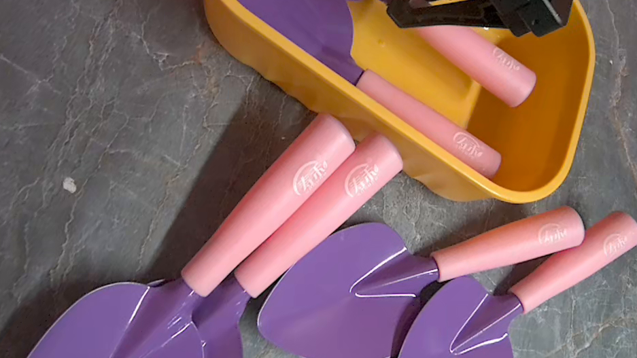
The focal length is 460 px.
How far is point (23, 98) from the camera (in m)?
0.229
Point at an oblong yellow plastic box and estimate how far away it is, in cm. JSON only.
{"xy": [534, 132], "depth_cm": 30.6}
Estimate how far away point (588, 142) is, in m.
0.379
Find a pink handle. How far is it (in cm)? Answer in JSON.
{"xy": [312, 157], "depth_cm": 22.5}
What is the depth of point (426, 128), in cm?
28.1
